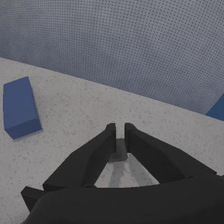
Would the gripper still be short of the block seen at (120, 151) after advancing 50 mm in the direction it points? (Y/N) -> N
Determine the lateral and vertical displacement of the end effector required to align it with the block seen at (120, 151) in the tool frame. I need it in mm. No need to be exact. Tell me briefly. -> 3 mm right and 36 mm down.
